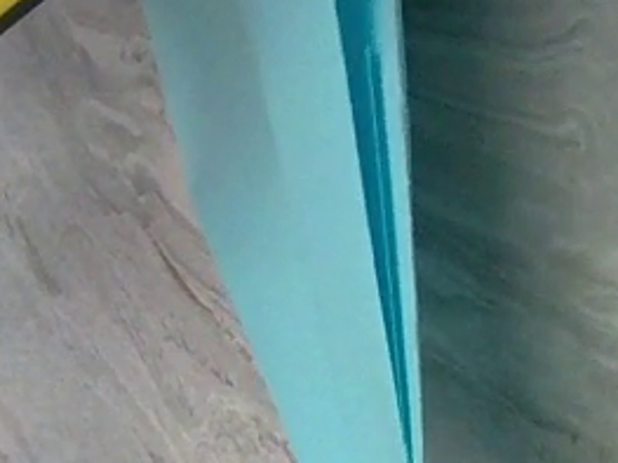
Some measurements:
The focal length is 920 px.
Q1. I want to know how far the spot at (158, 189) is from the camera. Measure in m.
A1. about 0.188 m

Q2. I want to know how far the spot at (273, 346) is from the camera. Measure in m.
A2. about 0.152 m

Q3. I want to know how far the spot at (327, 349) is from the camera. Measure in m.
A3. about 0.134 m

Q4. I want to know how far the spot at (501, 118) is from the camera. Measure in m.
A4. about 0.101 m

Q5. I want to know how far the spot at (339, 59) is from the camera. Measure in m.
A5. about 0.113 m

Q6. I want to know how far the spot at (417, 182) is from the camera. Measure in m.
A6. about 0.116 m

